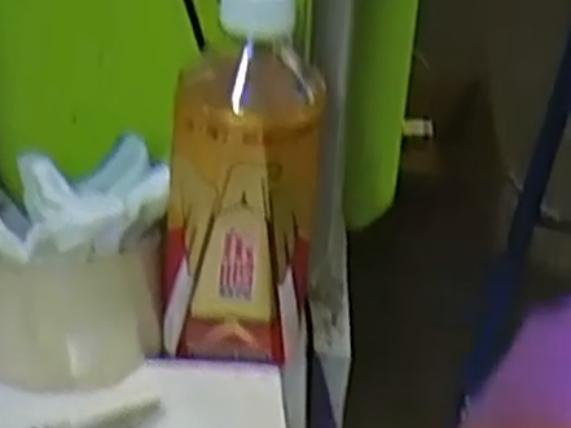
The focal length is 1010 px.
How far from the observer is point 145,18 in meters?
0.451

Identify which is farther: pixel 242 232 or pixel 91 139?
pixel 91 139

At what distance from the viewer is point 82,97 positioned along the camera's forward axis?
485 millimetres

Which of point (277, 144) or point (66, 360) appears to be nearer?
point (277, 144)

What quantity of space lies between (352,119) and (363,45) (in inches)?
2.30

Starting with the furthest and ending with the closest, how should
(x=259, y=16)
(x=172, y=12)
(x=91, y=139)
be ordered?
(x=91, y=139) > (x=172, y=12) > (x=259, y=16)

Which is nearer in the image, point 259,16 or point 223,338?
point 259,16

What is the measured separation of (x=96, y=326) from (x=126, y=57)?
12.5 cm

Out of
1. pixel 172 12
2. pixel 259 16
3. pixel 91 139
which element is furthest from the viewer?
pixel 91 139

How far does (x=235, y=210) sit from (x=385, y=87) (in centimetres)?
25.9

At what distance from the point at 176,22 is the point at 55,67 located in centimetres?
6.6

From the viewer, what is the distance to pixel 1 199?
0.491 metres

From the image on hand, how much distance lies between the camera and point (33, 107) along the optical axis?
49.4 centimetres

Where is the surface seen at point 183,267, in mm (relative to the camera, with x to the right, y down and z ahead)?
(-47, 25, 462)

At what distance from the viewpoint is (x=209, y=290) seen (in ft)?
1.510

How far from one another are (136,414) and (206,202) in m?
0.098

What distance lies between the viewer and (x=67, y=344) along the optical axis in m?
0.469

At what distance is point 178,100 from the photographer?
1.452 feet

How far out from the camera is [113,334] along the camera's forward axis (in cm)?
47.3

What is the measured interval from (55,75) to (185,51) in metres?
0.069

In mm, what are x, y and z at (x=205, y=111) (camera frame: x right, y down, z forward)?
(-33, -42, 422)

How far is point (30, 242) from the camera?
0.431 meters

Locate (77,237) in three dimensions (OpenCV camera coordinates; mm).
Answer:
(-88, 10, 423)
